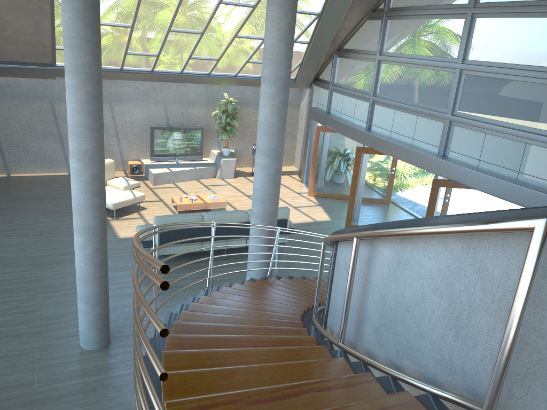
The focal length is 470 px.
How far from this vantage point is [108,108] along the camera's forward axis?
43.6ft

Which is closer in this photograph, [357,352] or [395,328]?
[395,328]

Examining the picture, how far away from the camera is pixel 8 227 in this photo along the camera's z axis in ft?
31.4

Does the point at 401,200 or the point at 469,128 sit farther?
the point at 401,200

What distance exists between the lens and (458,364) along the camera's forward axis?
78.8 inches

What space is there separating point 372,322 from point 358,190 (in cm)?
817

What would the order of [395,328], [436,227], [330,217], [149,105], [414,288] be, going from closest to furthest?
[436,227]
[414,288]
[395,328]
[330,217]
[149,105]

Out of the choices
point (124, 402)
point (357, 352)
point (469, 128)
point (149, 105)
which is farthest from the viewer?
point (149, 105)

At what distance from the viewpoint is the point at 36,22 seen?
374 inches

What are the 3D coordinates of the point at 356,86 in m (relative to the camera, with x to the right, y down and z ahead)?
(2.01, -2.87, 11.45)

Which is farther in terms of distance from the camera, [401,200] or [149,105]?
[149,105]

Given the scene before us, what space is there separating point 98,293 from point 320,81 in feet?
32.3

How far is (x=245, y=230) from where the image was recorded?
352 inches

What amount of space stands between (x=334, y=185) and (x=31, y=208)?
7550 millimetres

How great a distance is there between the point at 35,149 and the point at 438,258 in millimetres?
13065

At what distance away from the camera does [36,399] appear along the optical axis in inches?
208

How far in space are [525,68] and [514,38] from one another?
533 millimetres

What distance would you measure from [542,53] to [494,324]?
21.3 feet

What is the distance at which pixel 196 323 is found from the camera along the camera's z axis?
3405 mm

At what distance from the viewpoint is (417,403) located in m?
1.91

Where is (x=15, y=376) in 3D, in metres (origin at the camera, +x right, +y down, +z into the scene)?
(-3.05, 2.02, 5.59)

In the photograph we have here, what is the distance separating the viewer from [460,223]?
1811mm

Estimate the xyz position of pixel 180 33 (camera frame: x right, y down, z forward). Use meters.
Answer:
(-2.07, -3.82, 10.56)
